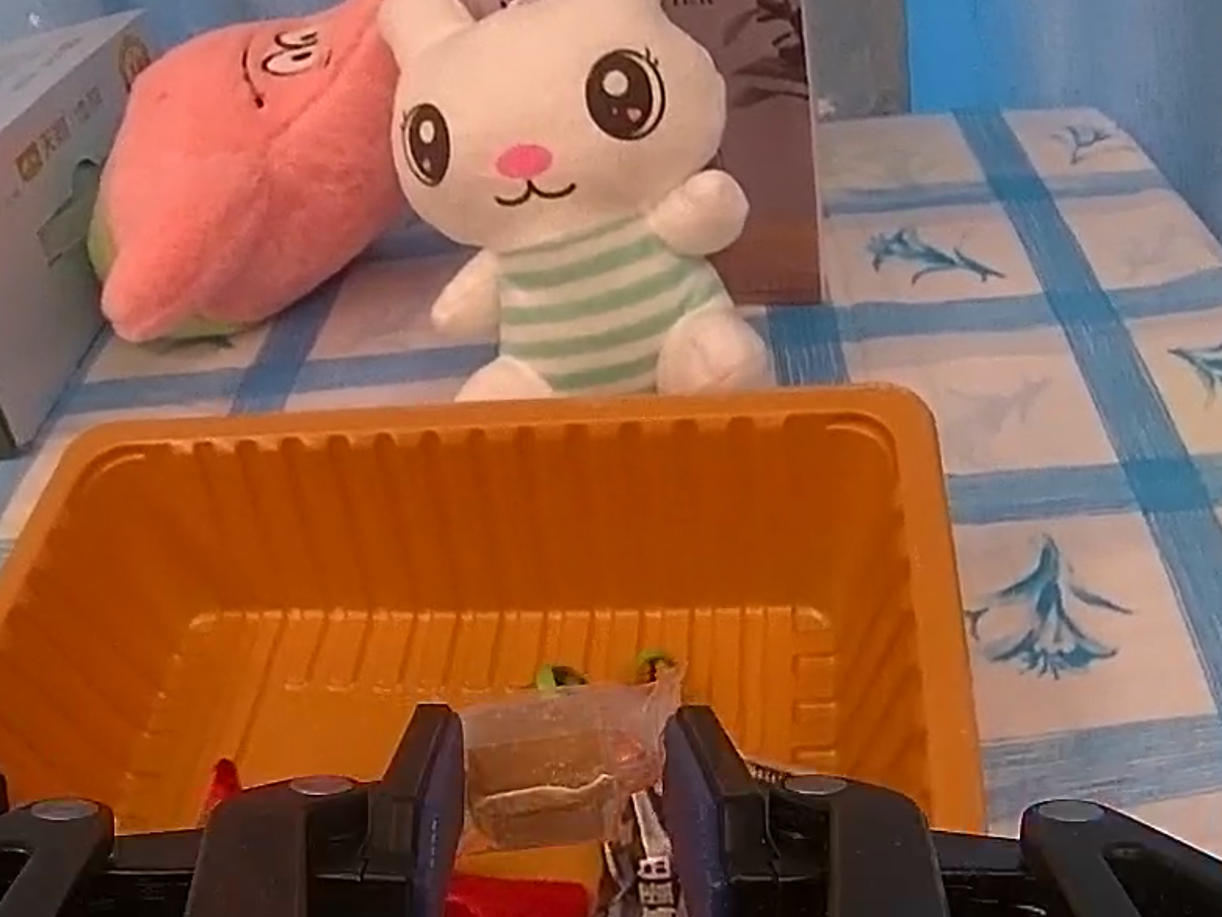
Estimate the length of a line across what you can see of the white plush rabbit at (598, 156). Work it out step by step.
Real size ≈ 11.7 cm
Edges: (404, 193), (722, 133)
Apparent size = √((722 − 404)² + (193 − 133)²) = 324 px
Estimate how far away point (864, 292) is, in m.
0.50
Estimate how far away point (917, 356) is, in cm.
45.3
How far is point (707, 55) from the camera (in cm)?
39.1
